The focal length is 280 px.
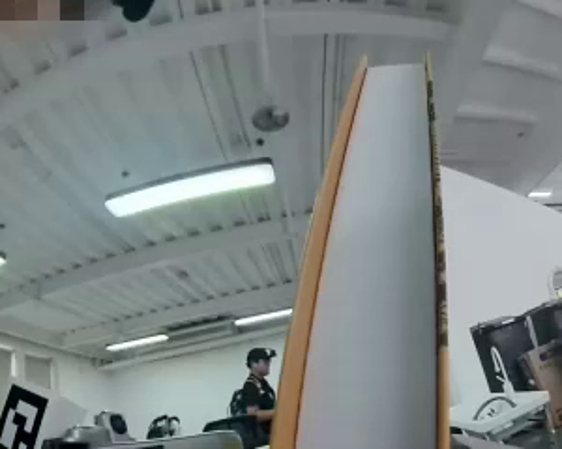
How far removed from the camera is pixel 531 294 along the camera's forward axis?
250.0 cm

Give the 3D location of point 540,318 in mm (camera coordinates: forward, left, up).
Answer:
(2028, -2668, -897)

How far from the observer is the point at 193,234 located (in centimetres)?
353.1

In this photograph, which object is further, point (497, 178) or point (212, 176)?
point (497, 178)

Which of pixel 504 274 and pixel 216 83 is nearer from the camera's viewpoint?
pixel 216 83

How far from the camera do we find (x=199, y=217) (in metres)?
3.29

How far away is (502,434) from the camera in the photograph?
3.220 feet

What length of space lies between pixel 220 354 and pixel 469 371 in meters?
4.22

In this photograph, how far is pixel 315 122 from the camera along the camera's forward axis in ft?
7.60

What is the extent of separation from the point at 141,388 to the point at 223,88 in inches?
200.75

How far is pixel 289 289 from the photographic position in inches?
185.30

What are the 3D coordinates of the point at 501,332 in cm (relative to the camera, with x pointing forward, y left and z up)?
(195.1, -199.1, -94.5)

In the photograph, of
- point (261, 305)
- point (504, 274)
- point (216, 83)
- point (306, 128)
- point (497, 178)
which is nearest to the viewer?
point (216, 83)

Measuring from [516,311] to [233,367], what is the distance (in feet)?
15.01

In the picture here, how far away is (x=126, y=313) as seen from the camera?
495.7cm

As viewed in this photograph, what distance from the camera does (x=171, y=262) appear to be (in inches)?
139.11

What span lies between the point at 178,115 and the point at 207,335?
3.94m

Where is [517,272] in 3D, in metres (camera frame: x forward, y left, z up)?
(2.698, -2.909, -0.478)

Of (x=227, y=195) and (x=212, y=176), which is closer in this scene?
(x=212, y=176)

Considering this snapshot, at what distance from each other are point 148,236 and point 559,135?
25.179 feet

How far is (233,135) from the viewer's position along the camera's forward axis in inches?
94.99

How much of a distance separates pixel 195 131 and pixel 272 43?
0.90 metres

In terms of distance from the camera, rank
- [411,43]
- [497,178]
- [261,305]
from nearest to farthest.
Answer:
[411,43]
[261,305]
[497,178]
